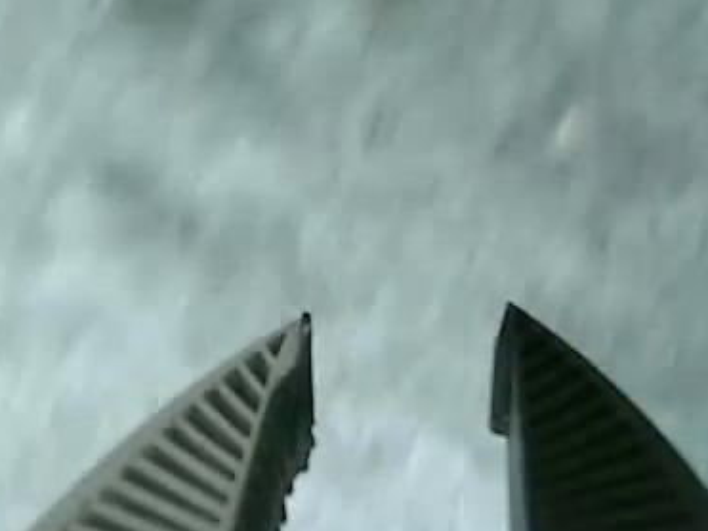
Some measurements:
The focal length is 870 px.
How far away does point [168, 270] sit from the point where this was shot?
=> The depth of point [168, 270] is 16.2 cm.
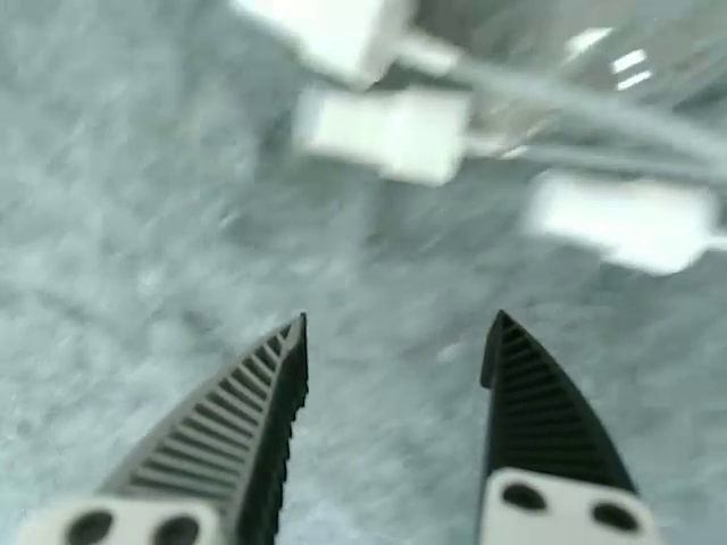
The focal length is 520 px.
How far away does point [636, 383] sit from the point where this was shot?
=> The depth of point [636, 383] is 16.0 cm.
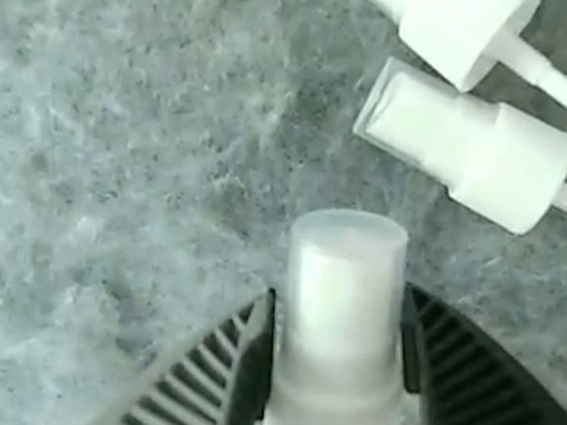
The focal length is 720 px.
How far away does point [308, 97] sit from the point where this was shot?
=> The depth of point [308, 97] is 14.8 cm.
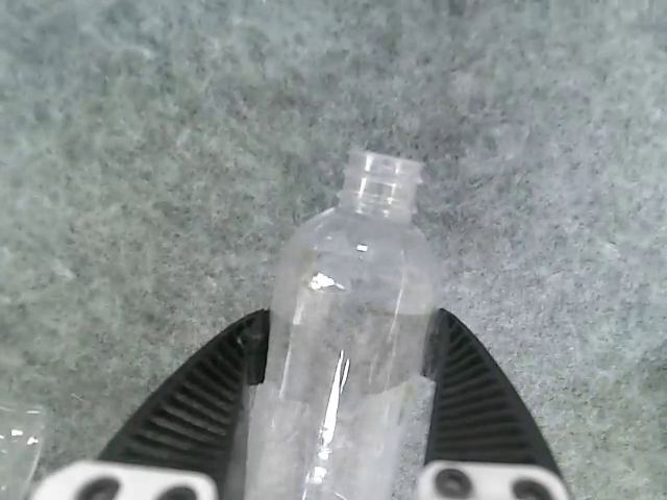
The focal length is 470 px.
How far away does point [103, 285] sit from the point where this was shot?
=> The depth of point [103, 285] is 14.4 cm.
